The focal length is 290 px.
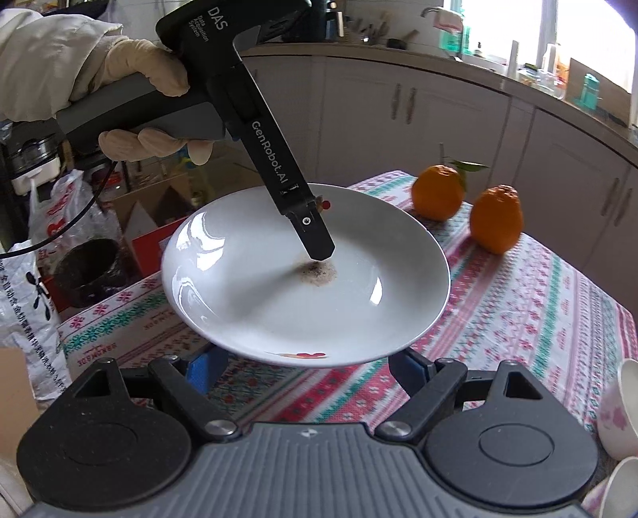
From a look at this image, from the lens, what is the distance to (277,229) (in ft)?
0.65

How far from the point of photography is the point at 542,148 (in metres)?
0.66

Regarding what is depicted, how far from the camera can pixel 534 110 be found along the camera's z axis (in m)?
0.61

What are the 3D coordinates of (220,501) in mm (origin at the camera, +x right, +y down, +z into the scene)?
(-15, 38, 37)

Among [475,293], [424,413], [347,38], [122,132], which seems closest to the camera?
[424,413]

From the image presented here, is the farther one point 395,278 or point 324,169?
point 324,169

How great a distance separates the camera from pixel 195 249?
0.542 feet

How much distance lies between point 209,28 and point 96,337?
251mm

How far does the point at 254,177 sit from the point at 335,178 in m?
0.57

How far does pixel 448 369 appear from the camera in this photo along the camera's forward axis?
0.277ft

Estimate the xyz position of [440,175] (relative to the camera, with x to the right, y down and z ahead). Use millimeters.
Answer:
(180, -135, 364)

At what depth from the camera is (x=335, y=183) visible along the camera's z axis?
51.79 inches

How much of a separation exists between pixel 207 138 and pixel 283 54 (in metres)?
1.30

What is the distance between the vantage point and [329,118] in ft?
3.79

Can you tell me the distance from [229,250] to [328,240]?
6.4cm

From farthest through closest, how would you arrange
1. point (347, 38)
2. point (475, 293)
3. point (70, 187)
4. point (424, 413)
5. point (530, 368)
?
point (347, 38) → point (70, 187) → point (475, 293) → point (530, 368) → point (424, 413)

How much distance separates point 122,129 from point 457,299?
0.34 meters

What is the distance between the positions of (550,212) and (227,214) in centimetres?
103.0

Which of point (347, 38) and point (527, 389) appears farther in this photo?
point (347, 38)

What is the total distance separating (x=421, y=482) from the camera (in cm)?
4.1

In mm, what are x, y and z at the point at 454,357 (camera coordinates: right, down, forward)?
(126, 73, 229)

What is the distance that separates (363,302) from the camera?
0.542 feet
